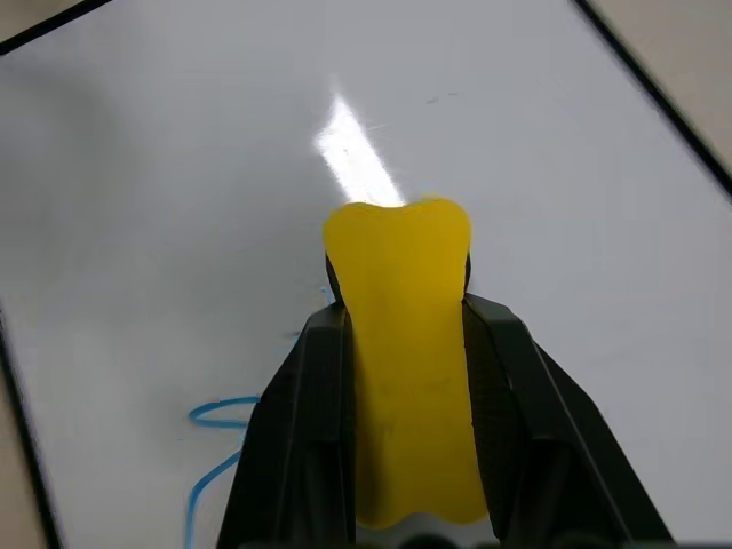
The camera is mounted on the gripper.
point (532, 414) distance to camera:
6 centimetres
the eraser at (402, 367) distance to camera:
9 centimetres
point (523, 205) distance to camera:
13 centimetres
